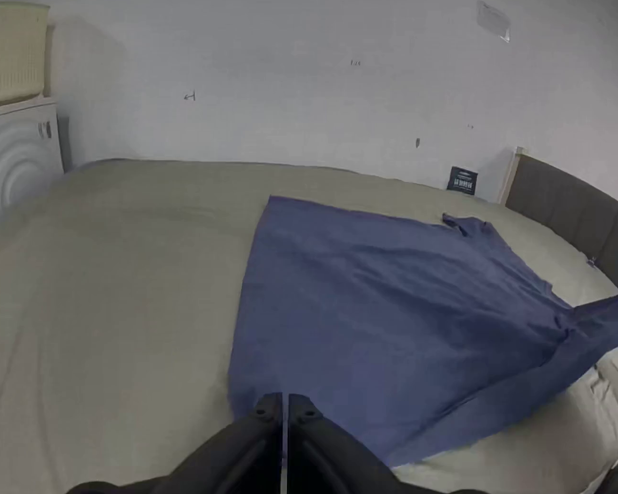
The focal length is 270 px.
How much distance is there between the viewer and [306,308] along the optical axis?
296mm

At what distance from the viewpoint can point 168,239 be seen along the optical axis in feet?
1.261

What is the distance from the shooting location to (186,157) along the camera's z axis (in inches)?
41.34

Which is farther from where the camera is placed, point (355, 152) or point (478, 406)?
point (355, 152)

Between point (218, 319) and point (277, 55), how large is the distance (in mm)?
1061

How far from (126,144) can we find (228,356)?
1.184 metres

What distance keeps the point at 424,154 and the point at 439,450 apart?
4.103 ft

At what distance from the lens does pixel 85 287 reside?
261 millimetres

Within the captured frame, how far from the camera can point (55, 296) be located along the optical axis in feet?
0.772

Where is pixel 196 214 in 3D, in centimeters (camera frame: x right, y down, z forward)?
(-20.9, -6.6, 47.8)

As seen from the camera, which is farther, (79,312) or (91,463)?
(79,312)

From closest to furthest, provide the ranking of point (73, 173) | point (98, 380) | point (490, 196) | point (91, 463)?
point (91, 463) < point (98, 380) < point (73, 173) < point (490, 196)

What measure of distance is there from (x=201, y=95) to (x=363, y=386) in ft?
3.758

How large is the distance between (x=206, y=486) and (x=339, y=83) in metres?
1.205

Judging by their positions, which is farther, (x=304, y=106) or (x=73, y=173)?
(x=304, y=106)

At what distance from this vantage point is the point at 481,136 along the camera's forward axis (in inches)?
44.79

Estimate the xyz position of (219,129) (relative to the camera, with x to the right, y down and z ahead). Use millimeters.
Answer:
(-355, -496, 1020)

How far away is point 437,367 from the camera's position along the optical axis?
0.244 metres

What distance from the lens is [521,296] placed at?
406 mm

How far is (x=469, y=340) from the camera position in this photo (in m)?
0.281

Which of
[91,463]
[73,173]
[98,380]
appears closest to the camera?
[91,463]

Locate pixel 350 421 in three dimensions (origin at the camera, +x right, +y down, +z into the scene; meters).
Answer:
(0.036, 0.139, 0.185)

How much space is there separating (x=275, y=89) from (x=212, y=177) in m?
0.513
